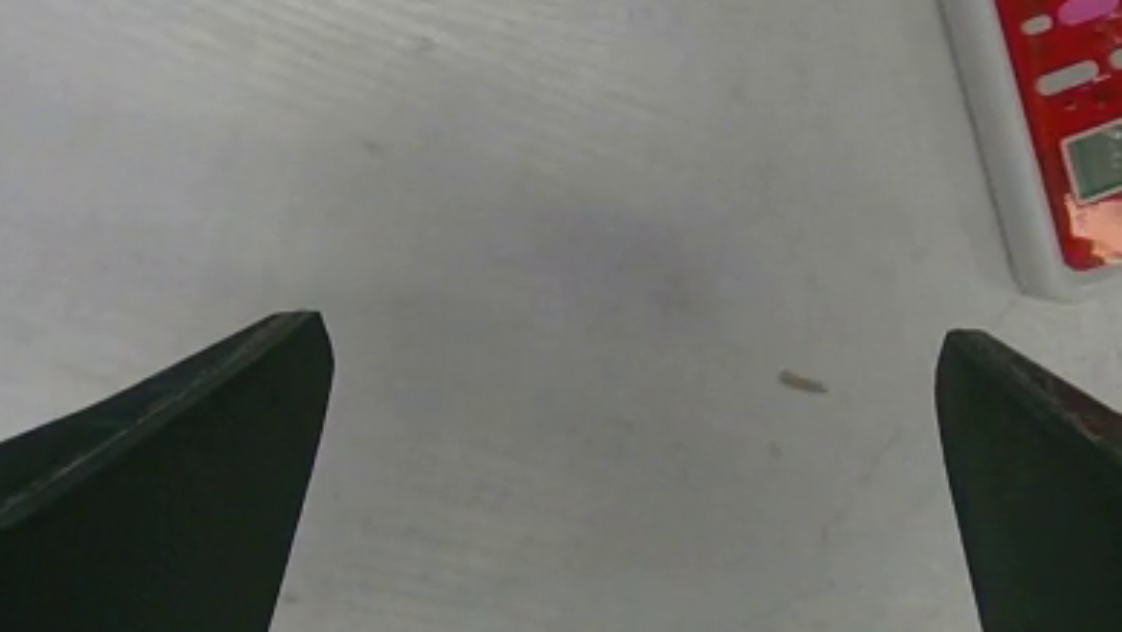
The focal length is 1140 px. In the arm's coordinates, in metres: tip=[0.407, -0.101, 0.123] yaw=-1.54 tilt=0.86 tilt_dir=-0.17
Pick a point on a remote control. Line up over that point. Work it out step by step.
Remote control: at (1062, 4)
Where the gripper would land: (540, 272)
Gap right in the image: about 0.115 m
Gap up in the image: about 0.061 m
Image right, in the arm's axes = (cos(yaw), sin(yaw)) = (cos(-1.54), sin(-1.54)) = (0.031, -1.000)
Image up, in the arm's axes = (-sin(yaw), cos(yaw)) = (1.000, 0.031)
Move = gap right * image right + gap up * image up = 0.115 * (0.031, -1.000) + 0.061 * (1.000, 0.031) = (0.065, -0.113) m
Target = tip + move = (0.407, -0.101) + (0.065, -0.113) = (0.472, -0.214) m
Length of the move = sqrt(0.065^2 + (-0.113)^2) = 0.130 m
Lined up to begin with (within 0.02 m)? 0.130 >= 0.02, so no
